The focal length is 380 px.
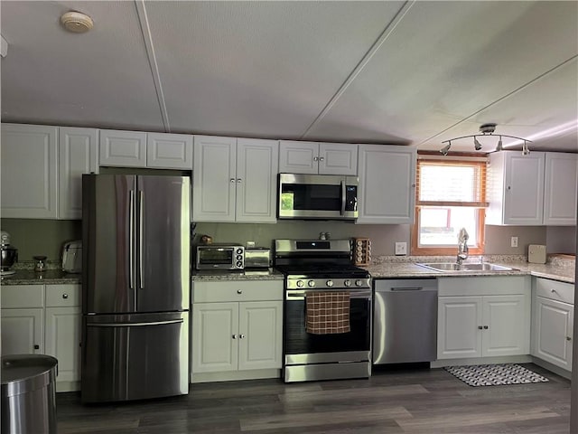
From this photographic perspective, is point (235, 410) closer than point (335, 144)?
Yes

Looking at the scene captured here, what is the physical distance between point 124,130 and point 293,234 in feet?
5.94

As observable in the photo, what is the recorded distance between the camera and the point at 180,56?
6.38 ft

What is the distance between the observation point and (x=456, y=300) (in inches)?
138

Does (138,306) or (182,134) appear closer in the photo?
(138,306)

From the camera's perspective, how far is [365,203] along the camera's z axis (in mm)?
3660

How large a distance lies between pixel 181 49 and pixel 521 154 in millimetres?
3548

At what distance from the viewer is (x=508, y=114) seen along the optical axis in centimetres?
283

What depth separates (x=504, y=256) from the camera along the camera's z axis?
4.27m

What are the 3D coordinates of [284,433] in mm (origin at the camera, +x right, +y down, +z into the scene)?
(-26, 1402, 2482)

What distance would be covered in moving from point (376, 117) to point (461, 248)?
191 cm

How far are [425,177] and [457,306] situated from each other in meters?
1.41

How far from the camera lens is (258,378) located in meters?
3.30

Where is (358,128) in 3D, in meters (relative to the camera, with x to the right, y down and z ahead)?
(0.59, -0.75, 3.25)

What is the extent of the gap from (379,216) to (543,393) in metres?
1.95

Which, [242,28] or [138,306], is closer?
[242,28]

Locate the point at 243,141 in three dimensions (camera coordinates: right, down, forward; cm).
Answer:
(-41, -68, 344)

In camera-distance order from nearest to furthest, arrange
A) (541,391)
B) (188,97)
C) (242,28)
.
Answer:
(242,28), (188,97), (541,391)

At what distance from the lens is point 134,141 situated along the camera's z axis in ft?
10.6

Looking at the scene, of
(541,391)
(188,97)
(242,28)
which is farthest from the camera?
(541,391)

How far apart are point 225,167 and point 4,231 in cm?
196

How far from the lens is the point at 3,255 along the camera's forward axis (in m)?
3.03

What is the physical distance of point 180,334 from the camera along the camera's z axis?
2.94m
